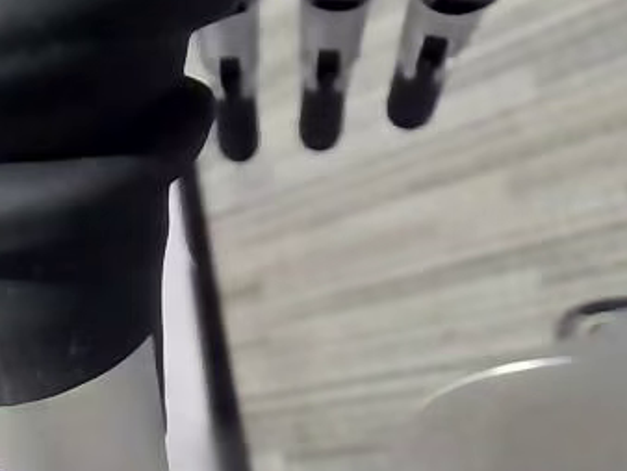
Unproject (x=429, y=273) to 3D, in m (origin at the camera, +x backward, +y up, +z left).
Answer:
(-0.613, -0.041, -0.124)

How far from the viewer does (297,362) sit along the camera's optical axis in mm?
685

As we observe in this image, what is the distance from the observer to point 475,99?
604 millimetres

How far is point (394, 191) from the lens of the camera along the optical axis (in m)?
0.64

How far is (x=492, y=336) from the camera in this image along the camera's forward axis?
1.887ft

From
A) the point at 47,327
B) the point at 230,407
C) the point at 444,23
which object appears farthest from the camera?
the point at 230,407

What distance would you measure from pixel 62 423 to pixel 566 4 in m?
0.63

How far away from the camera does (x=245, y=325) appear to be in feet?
2.39

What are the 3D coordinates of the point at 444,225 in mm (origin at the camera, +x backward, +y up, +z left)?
(-609, 11, -140)

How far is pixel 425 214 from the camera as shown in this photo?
0.62 meters

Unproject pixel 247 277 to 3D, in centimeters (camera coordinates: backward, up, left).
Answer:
(-73.3, -5.4, 8.6)

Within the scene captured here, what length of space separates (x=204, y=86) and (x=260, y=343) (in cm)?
66.7

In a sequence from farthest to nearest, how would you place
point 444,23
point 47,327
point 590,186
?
point 590,186 > point 444,23 > point 47,327

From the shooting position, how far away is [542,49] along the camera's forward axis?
0.57 m

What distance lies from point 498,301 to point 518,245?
0.195 ft

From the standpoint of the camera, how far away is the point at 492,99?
1.950 ft

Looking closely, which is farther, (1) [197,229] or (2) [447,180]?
(1) [197,229]

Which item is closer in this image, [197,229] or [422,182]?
[422,182]

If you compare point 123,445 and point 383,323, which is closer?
point 123,445

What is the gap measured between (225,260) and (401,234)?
25.1 cm

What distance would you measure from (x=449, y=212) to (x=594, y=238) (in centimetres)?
13.8

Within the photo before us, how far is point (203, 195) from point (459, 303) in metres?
0.38

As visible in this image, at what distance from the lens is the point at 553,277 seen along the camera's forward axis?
55.2cm
